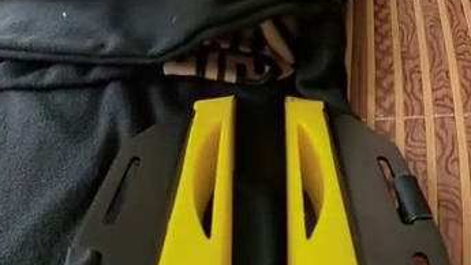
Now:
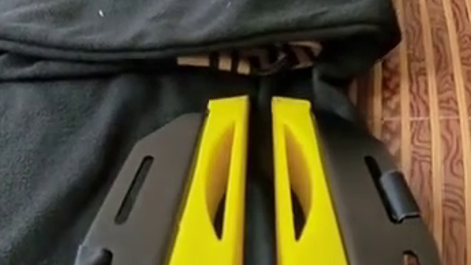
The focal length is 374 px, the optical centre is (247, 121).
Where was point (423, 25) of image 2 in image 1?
[417, 22]
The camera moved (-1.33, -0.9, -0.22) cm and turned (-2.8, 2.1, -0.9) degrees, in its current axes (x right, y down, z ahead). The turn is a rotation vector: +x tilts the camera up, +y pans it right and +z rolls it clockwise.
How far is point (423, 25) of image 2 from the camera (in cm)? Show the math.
In image 1: (417, 22)
Lens distortion: too large to triangulate
Estimated depth ≈ 22.0 cm
